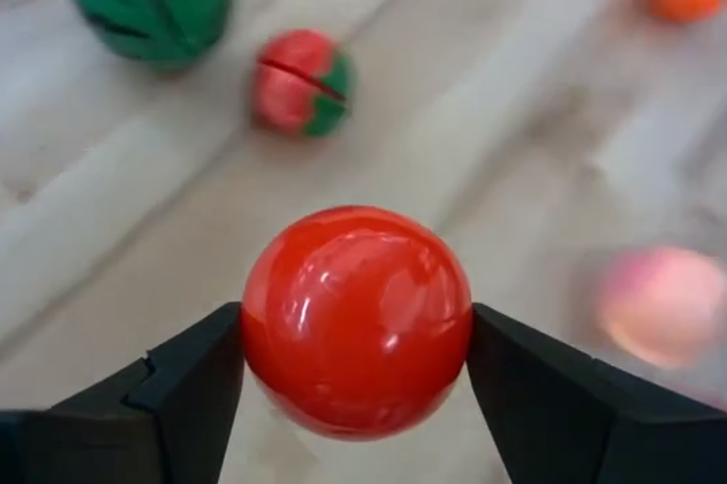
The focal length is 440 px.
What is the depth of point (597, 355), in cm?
23.7
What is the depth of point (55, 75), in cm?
18.8
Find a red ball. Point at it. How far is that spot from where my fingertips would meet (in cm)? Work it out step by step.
Where the fingertips would meet: at (353, 322), depth ≈ 11.0 cm
Red ball: at (356, 308), depth ≈ 8.4 cm
Ahead = object depth − fingertip depth = 8.4 − 11.0 = -2.6 cm
Right of the fingertips ≈ -0.2 cm
Down from the fingertips ≈ -0.7 cm
Total distance = √(ahead² + right² + down²) = √((-2.6)² + (-0.2)² + (-0.7)²) = 2.7 cm
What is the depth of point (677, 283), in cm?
20.1
